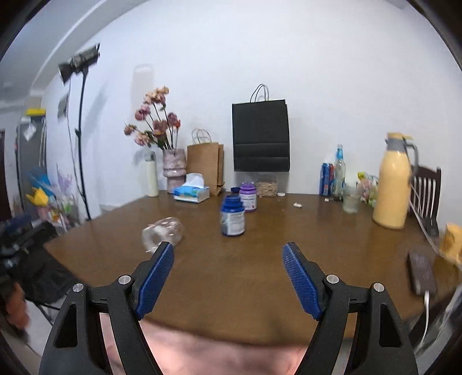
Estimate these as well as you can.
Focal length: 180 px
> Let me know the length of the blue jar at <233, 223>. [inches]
roughly 4.1 in
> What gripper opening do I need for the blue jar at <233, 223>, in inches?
roughly 2.3 in
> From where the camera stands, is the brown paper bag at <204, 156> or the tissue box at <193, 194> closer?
the tissue box
